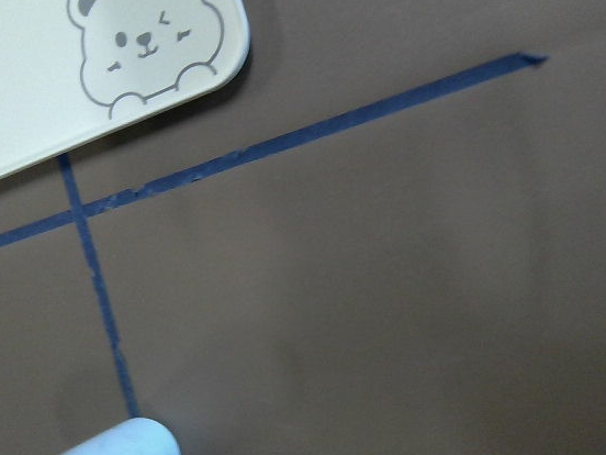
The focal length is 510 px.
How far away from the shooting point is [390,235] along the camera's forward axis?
0.316m

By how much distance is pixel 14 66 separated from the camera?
1.214 ft

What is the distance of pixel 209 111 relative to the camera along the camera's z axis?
338 millimetres

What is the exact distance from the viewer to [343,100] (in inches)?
12.47

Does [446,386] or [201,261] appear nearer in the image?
[446,386]

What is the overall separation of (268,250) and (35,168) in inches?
7.50

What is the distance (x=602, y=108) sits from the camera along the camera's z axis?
0.284 metres

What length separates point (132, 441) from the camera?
328 millimetres

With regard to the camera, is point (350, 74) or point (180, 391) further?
point (180, 391)

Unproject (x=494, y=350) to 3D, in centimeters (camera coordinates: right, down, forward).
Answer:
(11.5, 7.3, 30.7)

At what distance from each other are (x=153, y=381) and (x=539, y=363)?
257 mm

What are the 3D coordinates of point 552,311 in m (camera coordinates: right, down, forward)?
(0.144, 0.049, 0.298)

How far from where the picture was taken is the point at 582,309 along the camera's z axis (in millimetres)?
294

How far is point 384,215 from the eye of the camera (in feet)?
1.038

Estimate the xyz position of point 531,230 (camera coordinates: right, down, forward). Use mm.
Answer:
(132, 2, 297)

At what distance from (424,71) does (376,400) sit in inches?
8.11

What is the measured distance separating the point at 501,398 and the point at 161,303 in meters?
0.230

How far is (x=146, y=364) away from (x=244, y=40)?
9.25 inches

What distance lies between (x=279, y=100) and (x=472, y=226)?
0.469ft

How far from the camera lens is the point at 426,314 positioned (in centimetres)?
31.5

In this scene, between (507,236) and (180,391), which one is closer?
(507,236)
